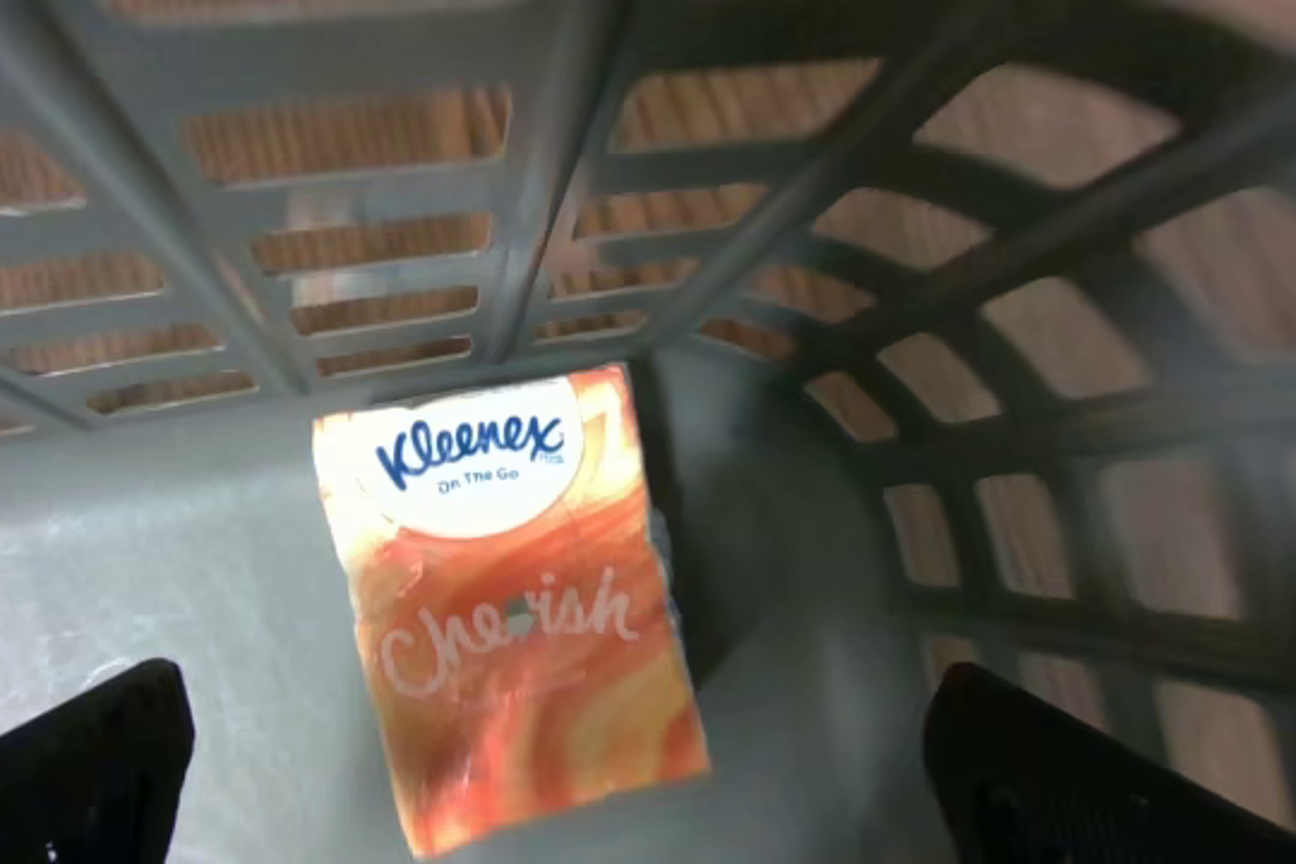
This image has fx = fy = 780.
> Estimate the orange packet near [481, 483]'s real width, not how big it looks in the image.
Approximately 2.0 inches
> depth of the orange packet near [481, 483]
Approximately 5.1 inches
